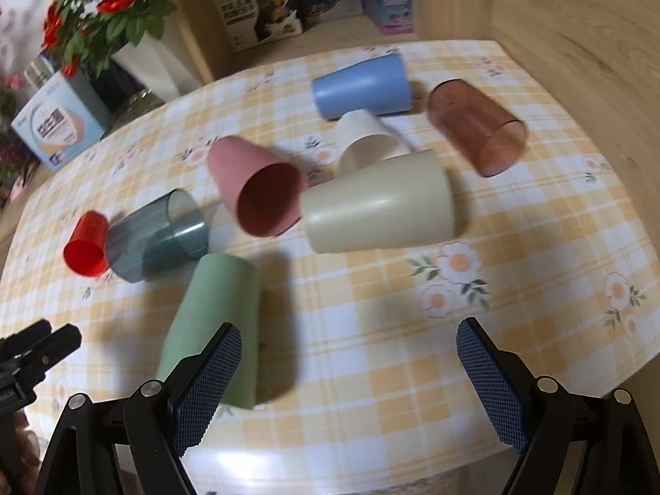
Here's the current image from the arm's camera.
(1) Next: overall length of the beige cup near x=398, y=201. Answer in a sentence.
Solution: I'd put the beige cup near x=398, y=201 at 10.6 cm.
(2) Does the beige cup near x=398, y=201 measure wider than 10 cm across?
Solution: No
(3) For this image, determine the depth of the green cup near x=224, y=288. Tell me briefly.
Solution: Depth: 19.2 cm.
